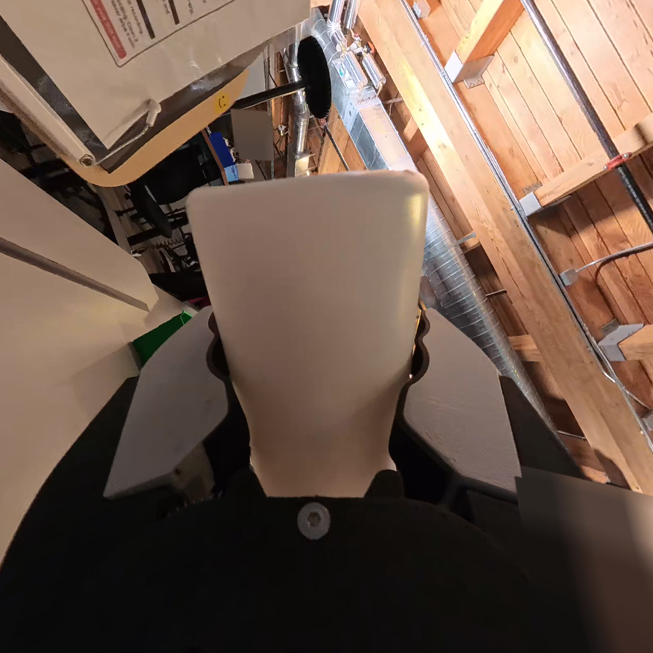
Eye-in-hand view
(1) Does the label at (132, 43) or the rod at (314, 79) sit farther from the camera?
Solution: the rod
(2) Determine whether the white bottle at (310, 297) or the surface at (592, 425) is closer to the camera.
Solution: the white bottle at (310, 297)
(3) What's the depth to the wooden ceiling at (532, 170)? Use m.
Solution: 2.360 m
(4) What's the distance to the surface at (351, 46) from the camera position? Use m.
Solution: 2.544 m
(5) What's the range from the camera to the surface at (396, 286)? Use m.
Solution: 0.076 m
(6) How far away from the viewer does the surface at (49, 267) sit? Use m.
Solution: 0.369 m
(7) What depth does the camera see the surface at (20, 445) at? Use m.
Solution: 0.224 m
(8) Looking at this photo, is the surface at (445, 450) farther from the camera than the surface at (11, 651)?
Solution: yes
